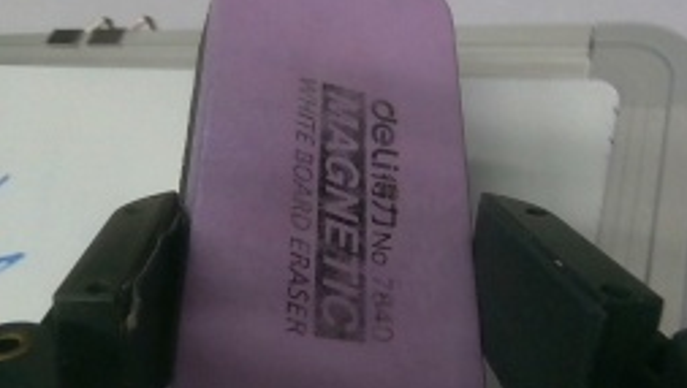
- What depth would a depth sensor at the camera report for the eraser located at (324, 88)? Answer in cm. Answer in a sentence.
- The z-distance from the camera to the eraser located at (324, 88) is 10.5 centimeters.
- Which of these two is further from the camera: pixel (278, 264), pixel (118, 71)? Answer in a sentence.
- Of pixel (278, 264) and pixel (118, 71), the camera is farther from pixel (118, 71).
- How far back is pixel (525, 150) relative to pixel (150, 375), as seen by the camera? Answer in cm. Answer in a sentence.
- From the camera, pixel (525, 150) is more distant than pixel (150, 375) by 8.3 centimeters.
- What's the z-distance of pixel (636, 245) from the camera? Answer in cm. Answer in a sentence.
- By my estimate, pixel (636, 245) is 13.6 centimeters from the camera.
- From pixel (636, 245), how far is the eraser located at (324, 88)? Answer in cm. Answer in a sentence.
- A straight line from pixel (636, 245) to the eraser located at (324, 88) would be 7.9 centimeters long.
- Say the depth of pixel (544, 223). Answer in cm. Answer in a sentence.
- Pixel (544, 223) has a depth from the camera of 9.1 centimeters.
